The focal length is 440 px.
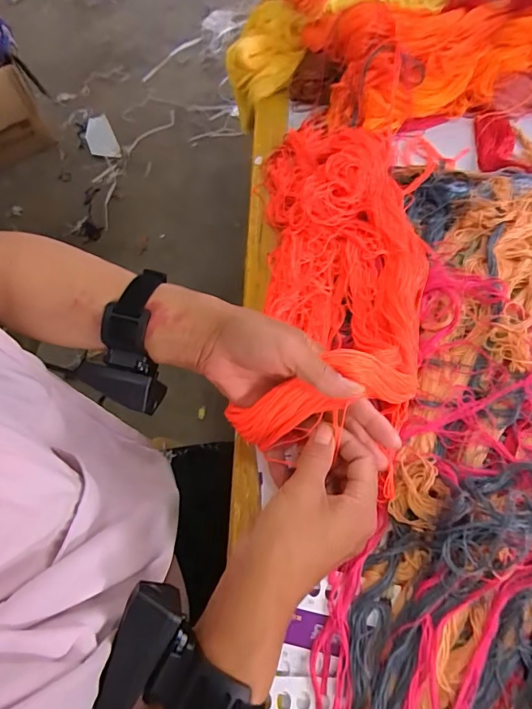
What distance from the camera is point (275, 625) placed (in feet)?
0.816

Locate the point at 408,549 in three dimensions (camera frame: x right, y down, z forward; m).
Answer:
(0.108, 0.147, 0.331)

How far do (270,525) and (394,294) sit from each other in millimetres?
235

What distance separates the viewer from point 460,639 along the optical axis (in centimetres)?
31.2

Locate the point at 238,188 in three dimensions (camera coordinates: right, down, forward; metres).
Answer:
(-0.093, -0.560, 1.482)

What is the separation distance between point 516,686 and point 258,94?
0.704m

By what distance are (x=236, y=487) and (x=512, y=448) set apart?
227 mm

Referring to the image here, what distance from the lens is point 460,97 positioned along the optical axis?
55.3cm

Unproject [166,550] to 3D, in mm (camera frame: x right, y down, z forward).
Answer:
(-84, 166, 372)

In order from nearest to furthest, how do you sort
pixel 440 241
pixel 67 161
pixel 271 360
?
1. pixel 271 360
2. pixel 440 241
3. pixel 67 161

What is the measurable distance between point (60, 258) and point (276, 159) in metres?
0.307

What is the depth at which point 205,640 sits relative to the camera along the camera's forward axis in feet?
0.848

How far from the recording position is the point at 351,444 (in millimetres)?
325

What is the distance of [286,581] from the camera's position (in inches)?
10.14

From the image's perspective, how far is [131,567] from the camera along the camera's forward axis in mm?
307

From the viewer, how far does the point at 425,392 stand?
14.97 inches

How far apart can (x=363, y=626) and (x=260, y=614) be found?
4.44 inches

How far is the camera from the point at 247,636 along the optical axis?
9.69 inches

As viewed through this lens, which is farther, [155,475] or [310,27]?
[310,27]

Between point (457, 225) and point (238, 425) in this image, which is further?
point (457, 225)

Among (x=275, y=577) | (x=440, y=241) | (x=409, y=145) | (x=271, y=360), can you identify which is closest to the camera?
(x=275, y=577)

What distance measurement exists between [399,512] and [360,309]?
7.20 inches
